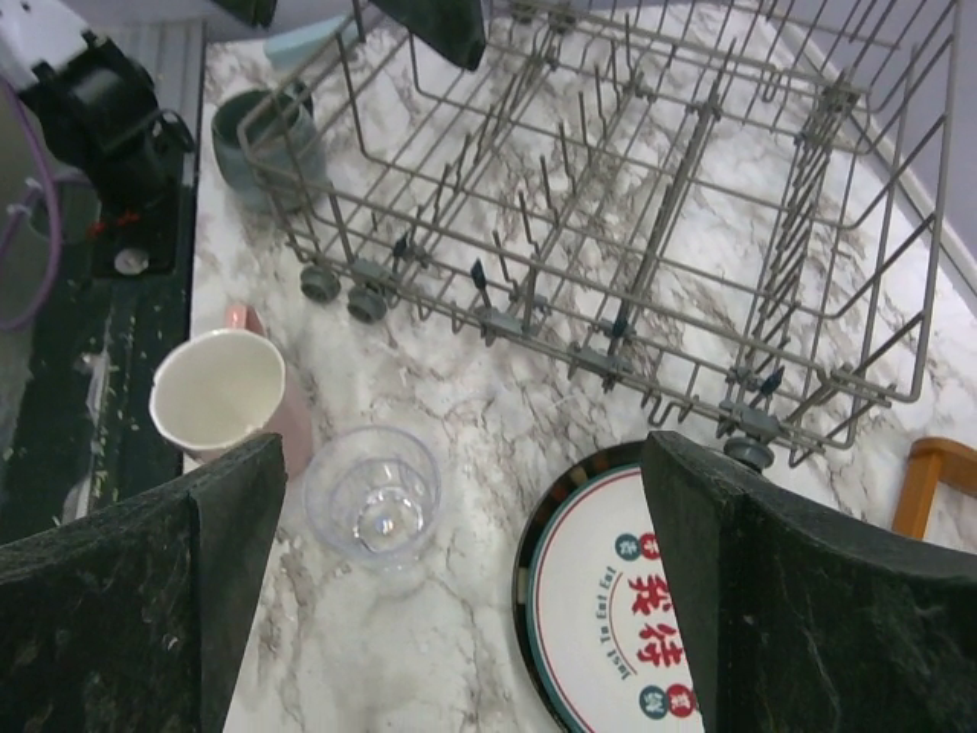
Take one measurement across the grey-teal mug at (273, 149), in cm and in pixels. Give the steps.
Real span ≈ 9.1 cm
Opposite edges: (217, 162), (319, 139)
Span in the image = sqrt((319 - 217)^2 + (162 - 139)^2) = 105 px
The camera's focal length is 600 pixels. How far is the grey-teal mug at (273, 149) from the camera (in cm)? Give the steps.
Distance = focal length * real span / span in the image = 600 * 9.1 / 105 = 52.0 cm
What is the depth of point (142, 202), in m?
0.562
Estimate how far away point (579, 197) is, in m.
0.598
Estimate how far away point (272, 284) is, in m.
0.542
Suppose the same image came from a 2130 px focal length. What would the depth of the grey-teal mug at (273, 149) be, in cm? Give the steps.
Distance = focal length * real span / span in the image = 2130 * 9.1 / 105 = 184.6 cm
